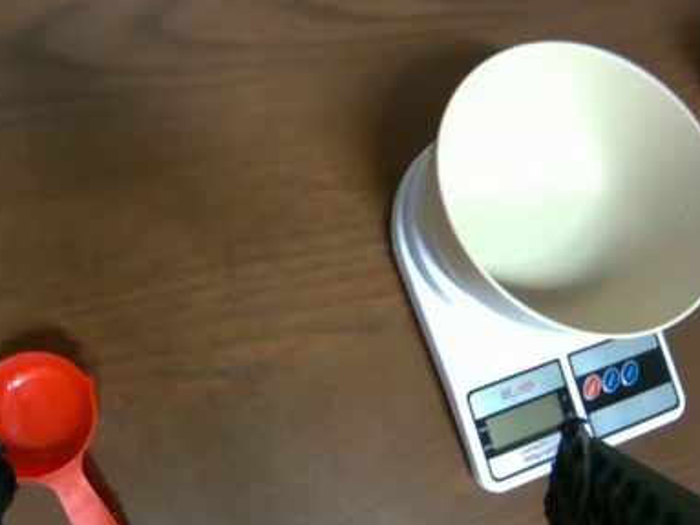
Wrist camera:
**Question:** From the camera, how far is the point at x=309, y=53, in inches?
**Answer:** It's 16.7 in away.

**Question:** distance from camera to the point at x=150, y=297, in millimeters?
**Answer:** 352 mm, roughly.

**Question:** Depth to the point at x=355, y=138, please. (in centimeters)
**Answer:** Approximately 41.5 cm.

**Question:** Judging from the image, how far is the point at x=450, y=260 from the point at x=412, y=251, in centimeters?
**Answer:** Somewhere around 4.7 cm.

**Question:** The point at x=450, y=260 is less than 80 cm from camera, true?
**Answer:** Yes.

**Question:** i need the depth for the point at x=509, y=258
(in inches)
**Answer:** Roughly 14.8 in from the viewpoint.

